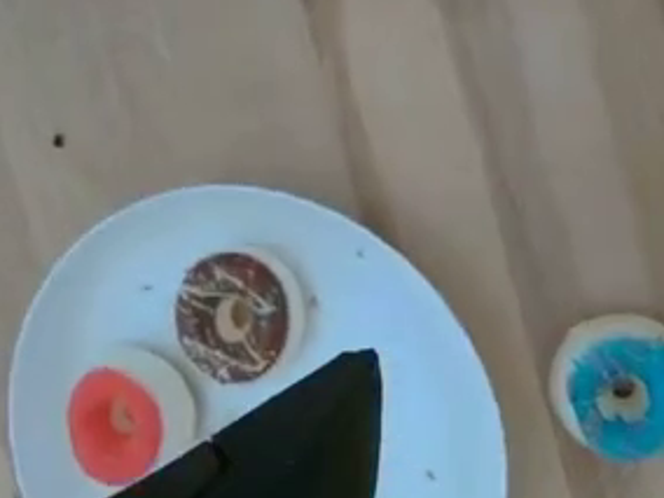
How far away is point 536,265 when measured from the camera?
25.5cm

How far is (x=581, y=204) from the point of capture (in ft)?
0.81

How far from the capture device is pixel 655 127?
23.3 centimetres

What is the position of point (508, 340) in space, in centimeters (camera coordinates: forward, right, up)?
(26.4, 6.3, -3.3)

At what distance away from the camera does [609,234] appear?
0.801 feet

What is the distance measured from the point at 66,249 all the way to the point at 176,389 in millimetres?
74

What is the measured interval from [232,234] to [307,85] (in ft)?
0.20

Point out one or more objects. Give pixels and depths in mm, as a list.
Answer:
- tiny blue donut (625, 386): 236 mm
- white plate (433, 482): 274 mm

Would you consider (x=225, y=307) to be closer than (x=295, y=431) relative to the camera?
No

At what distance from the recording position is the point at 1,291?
0.34 metres

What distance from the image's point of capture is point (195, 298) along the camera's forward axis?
0.977ft

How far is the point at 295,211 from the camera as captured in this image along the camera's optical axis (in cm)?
27.6

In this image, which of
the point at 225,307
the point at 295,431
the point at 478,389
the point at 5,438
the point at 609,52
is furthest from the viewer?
the point at 5,438

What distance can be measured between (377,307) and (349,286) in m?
0.01

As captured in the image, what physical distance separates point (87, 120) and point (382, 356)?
146 mm

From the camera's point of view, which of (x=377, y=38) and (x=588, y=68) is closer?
(x=588, y=68)

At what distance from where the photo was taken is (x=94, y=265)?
0.31m

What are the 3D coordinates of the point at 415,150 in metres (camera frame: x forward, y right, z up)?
(0.265, 0.030, 0.035)
